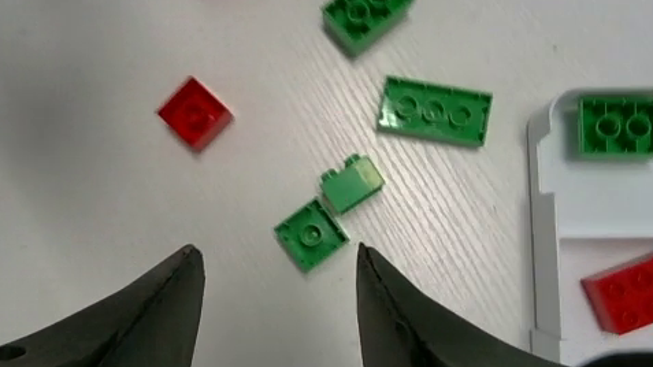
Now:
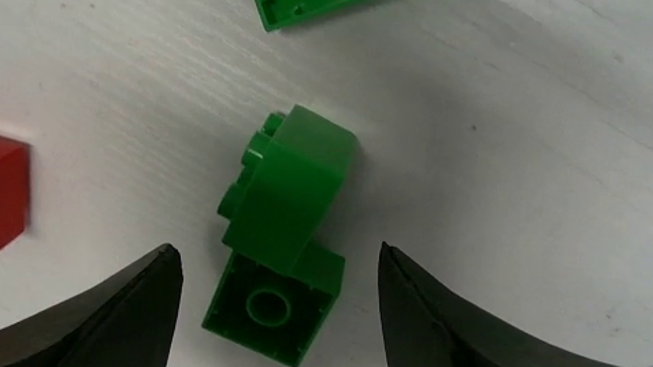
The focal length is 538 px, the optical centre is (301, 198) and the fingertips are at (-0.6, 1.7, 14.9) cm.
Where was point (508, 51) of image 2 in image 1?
[457, 185]
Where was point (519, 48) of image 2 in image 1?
[461, 186]
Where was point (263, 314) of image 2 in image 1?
[307, 236]
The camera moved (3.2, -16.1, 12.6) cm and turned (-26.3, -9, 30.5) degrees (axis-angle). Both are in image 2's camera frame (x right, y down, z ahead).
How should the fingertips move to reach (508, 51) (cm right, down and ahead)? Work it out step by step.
In image 1: (457, 185)
Lens distortion: small
With the camera's turn undone = (457, 185) rotated by (26.3, 9, -30.5) degrees = (476, -211)
Parallax in y = -211 - 51 = -262 px
Pixels from centre = -211 - 198 = -409 px
Depth = (focal length * move down - pixels from centre * move ahead) / parallax = (538 * (-16.1) - (-409) * 12.6) / (-262) = (-8661.8 - (-5153.4)) / (-262) = -3508.4 / (-262) = 13.4 cm
Right of the camera = (x - centre x) * depth / focal length = (508 - 301) * 13.4 / 538 = 5.2 cm
Down from the camera = (y - centre y) * depth / focal length = (51 - 198) * 13.4 / 538 = -3.7 cm
From the fingertips = (right, down, depth) - fingertips = (5.2, -3.7, 13.4) - (-0.6, 1.7, 14.9) = (5.8, -5.4, -1.5) cm
Would closing now pinch that exact spot? no
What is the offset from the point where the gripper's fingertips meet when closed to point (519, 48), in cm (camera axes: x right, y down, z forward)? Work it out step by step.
In image 1: (461, 186)
Lens distortion: small
With the camera's turn undone = (461, 186) rotated by (26.3, 9, -30.5) degrees = (481, -213)
Parallax in y = -213 - 48 = -261 px
Pixels from centre = -213 - 198 = -411 px
Depth = (focal length * move down - pixels from centre * move ahead) / parallax = (538 * (-16.1) - (-411) * 12.6) / (-261) = (-8661.8 - (-5178.6)) / (-261) = -3483.2 / (-261) = 13.3 cm
Right of the camera = (x - centre x) * depth / focal length = (519 - 301) * 13.3 / 538 = 5.4 cm
Down from the camera = (y - centre y) * depth / focal length = (48 - 198) * 13.3 / 538 = -3.7 cm
From the fingertips = (right, down, depth) - fingertips = (5.4, -3.7, 13.3) - (-0.6, 1.7, 14.9) = (6.0, -5.4, -1.6) cm
Would closing now pinch that exact spot? no
